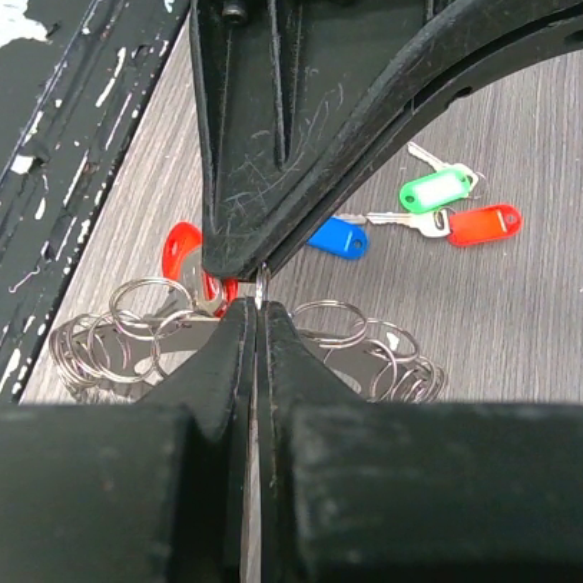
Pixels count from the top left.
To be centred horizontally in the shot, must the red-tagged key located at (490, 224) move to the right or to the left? left
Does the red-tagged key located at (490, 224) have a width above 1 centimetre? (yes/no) yes
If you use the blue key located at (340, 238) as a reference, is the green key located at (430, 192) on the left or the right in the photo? right
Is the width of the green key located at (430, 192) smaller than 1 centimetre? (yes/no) no
